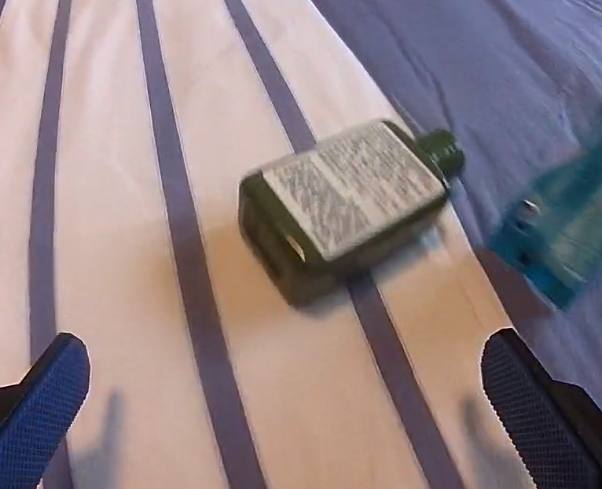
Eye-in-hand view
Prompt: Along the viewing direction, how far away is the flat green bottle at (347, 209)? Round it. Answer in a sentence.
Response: Looking through the camera, the flat green bottle at (347, 209) is about 14 centimetres away.

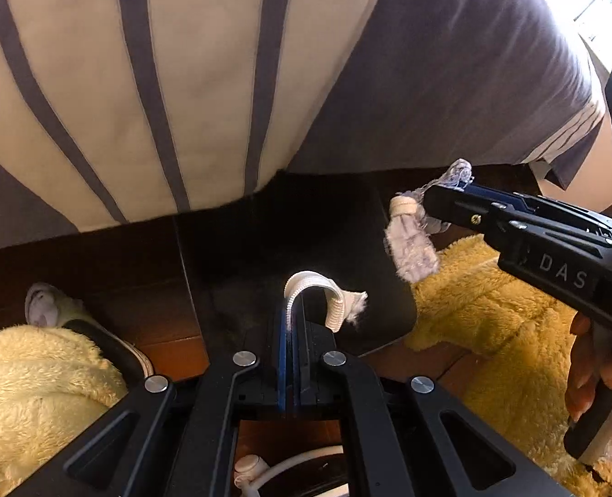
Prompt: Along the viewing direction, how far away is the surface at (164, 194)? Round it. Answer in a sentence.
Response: Looking through the camera, the surface at (164, 194) is about 17 centimetres away.

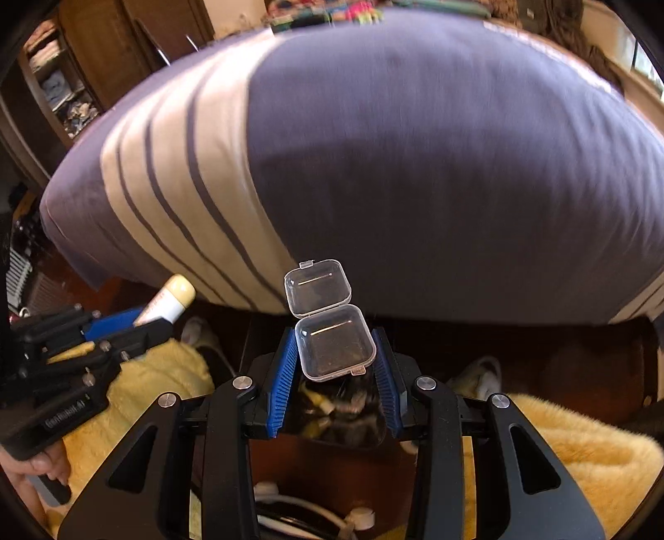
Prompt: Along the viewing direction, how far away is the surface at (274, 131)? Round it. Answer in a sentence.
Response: Looking through the camera, the surface at (274, 131) is about 12 centimetres away.

